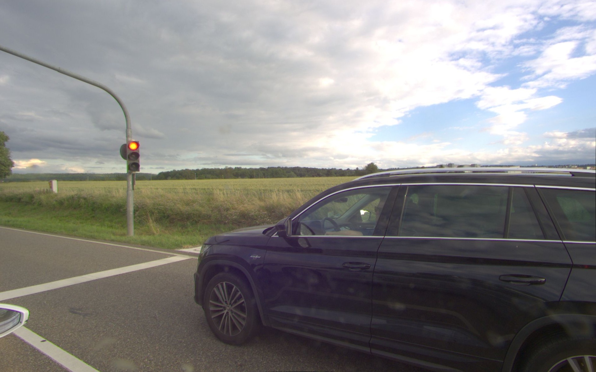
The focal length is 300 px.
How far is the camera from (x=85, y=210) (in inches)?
778

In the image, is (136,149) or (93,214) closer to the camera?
(136,149)

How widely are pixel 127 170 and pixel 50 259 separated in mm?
5044

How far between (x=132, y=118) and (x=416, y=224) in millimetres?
12142

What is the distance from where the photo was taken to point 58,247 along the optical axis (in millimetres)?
8681

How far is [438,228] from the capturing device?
2229 mm

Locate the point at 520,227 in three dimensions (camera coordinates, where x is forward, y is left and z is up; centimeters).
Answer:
(198, -144, -22)

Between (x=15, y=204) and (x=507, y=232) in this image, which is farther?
(x=15, y=204)

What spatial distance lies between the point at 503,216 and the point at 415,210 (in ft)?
2.73

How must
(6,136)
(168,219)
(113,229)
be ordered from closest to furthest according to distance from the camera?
1. (113,229)
2. (168,219)
3. (6,136)

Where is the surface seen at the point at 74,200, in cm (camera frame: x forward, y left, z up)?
(2156, 1582, -57)

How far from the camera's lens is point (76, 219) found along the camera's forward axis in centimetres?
1861

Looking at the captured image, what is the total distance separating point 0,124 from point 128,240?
45.8 metres

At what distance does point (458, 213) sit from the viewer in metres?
2.06

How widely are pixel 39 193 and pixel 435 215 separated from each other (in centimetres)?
3311

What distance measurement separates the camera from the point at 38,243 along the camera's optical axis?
943cm

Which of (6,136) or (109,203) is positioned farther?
(6,136)

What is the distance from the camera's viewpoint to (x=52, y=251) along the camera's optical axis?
26.5 feet

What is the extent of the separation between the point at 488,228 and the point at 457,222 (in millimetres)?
201

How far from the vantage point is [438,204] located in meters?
2.23

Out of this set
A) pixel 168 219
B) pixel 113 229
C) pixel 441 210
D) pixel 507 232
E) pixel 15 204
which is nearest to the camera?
pixel 507 232

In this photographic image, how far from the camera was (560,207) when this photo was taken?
1818 millimetres

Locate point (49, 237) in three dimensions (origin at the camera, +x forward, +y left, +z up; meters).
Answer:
(10.75, 8.79, -1.55)
